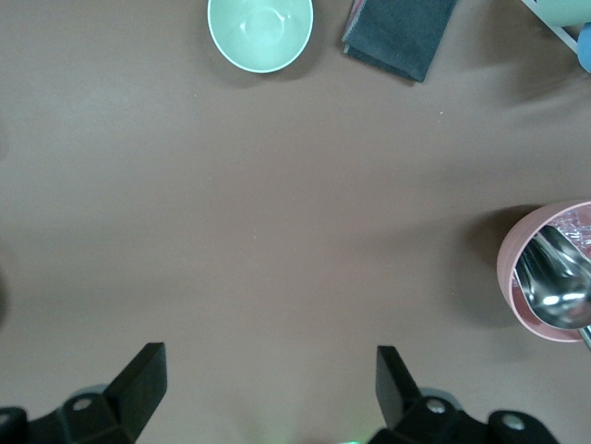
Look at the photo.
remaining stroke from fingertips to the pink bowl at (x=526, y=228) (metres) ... 0.301
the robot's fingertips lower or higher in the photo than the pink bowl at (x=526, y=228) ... lower
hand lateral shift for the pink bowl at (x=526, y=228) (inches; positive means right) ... 12.3
